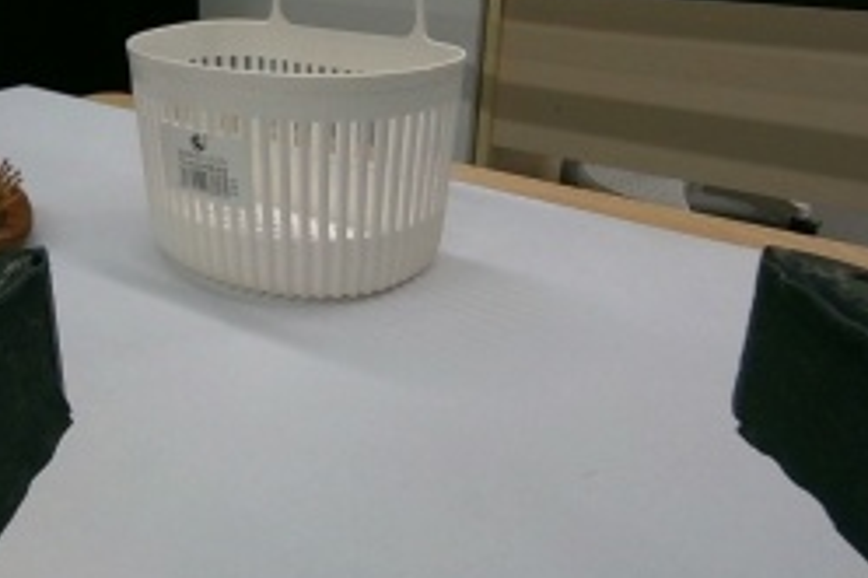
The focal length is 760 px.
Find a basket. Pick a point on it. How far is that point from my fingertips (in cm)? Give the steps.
Where the fingertips would meet: pixel (390, 275), depth ≈ 11.2 cm
Basket: pixel (292, 117), depth ≈ 29.4 cm
Forward = object depth − fingertip depth = 29.4 − 11.2 = 18.2 cm
Right of the fingertips ≈ -2.4 cm
Down from the fingertips ≈ -5.0 cm
Distance = √(forward² + right² + down²) = √(18.2² + (-2.4)² + (-5.0)²) = 19.0 cm
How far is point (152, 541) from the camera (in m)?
0.21
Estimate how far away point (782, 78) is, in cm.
125.9
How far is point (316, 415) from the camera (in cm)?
25.7
